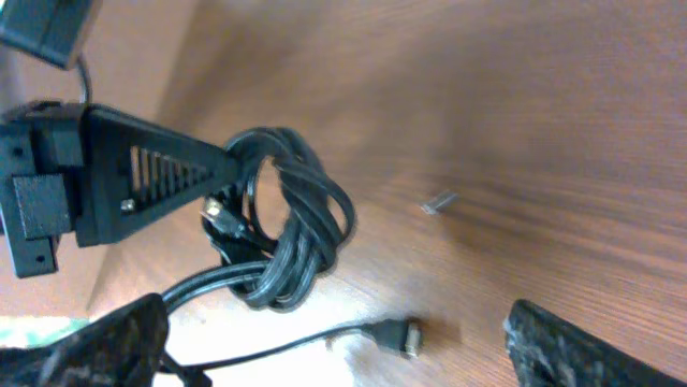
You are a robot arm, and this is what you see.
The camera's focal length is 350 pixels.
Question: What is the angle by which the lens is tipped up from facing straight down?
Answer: ~47 degrees

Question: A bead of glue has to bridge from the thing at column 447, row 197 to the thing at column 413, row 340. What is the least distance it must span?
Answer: ~0.072 metres

